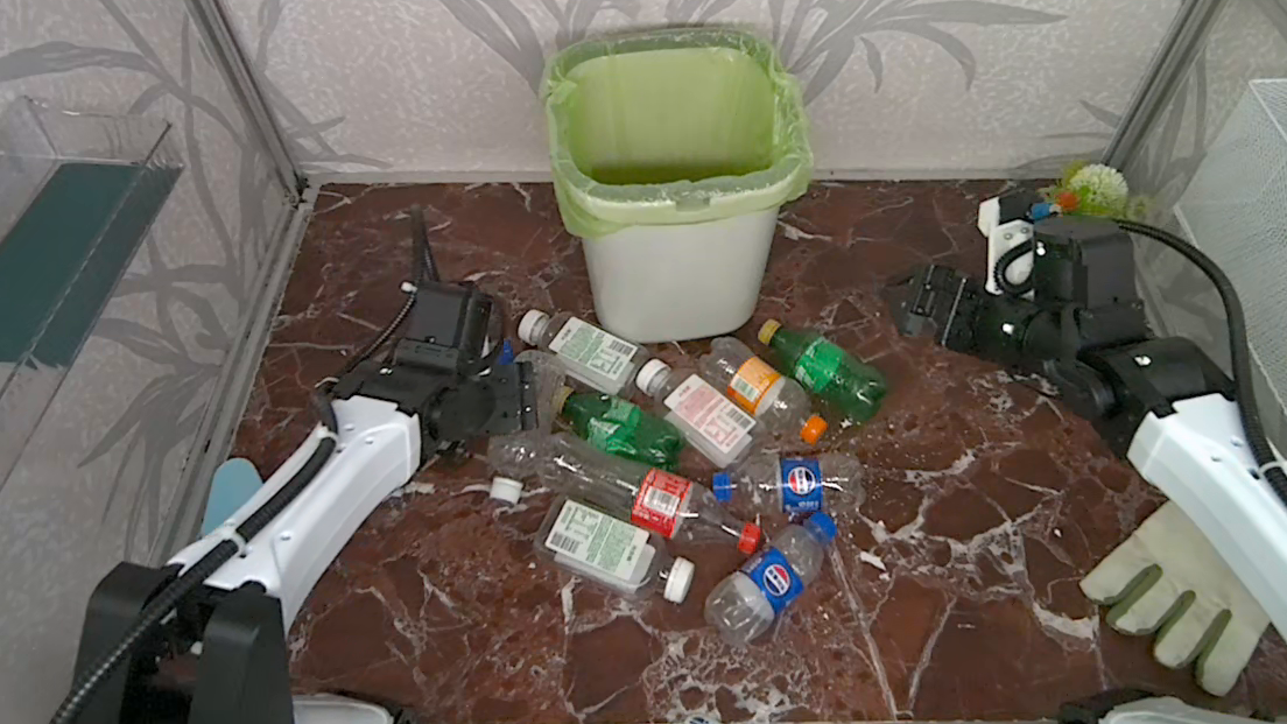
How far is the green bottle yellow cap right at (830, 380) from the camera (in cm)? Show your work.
Opposite edges: (775, 351), (885, 408)
Physical span ~ 13.7 cm
Apparent span = sqrt((885 - 775)**2 + (408 - 351)**2) = 124 px
Focal length ~ 860 px
Distance from the camera = focal length * physical span / apparent span = 860 * 13.7 / 124 = 95.0 cm
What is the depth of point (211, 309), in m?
1.09
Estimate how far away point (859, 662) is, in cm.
82.7
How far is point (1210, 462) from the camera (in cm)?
50.6
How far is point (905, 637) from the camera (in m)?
0.84
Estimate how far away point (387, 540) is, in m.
0.91
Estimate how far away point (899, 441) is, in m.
0.98
